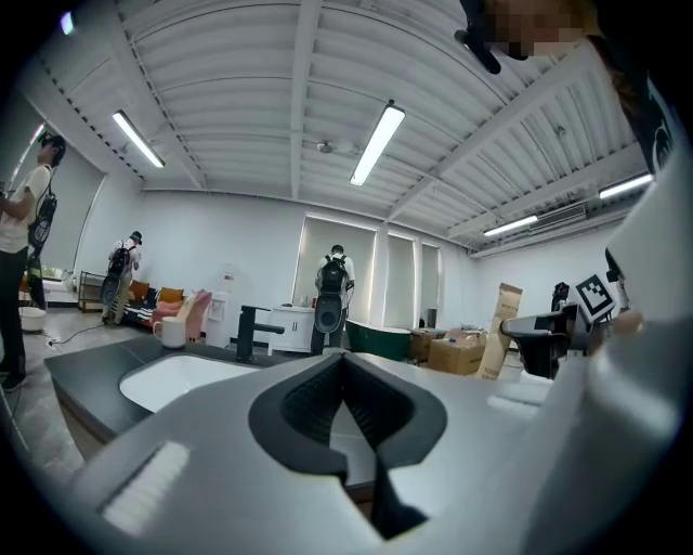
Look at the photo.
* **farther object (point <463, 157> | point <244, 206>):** point <244, 206>
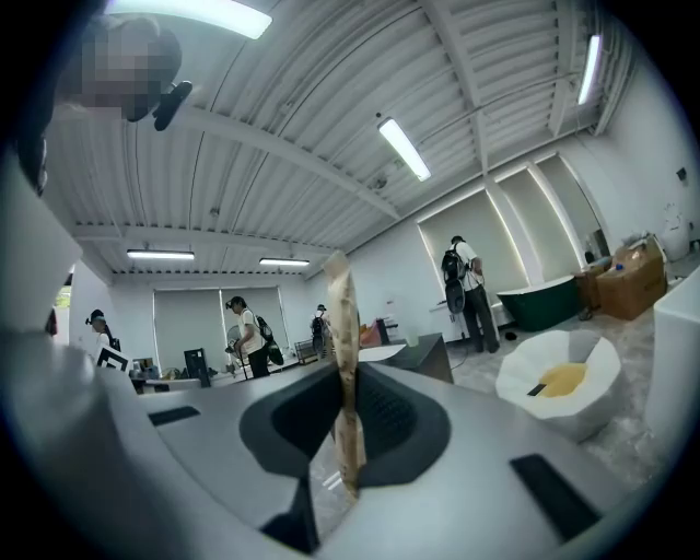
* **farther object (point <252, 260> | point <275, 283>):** point <275, 283>
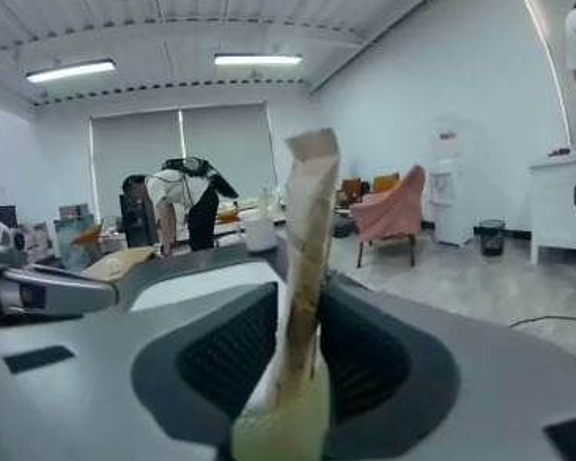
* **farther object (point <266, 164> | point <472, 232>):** point <266, 164>
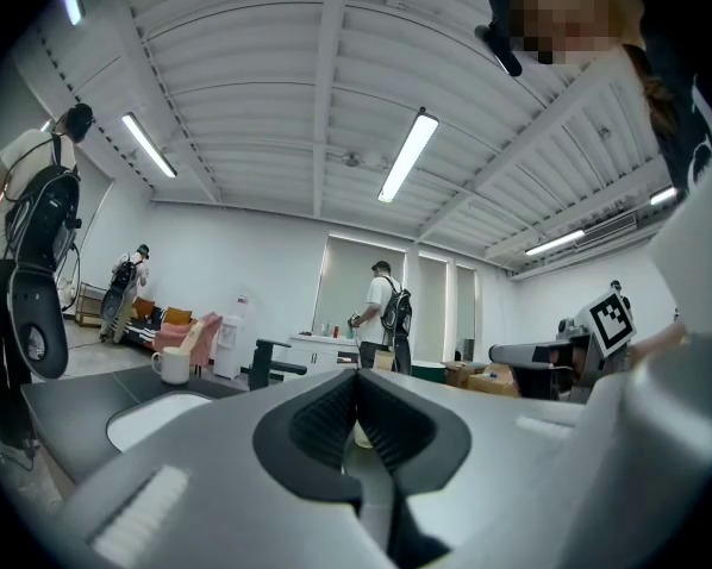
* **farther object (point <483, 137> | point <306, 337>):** point <306, 337>
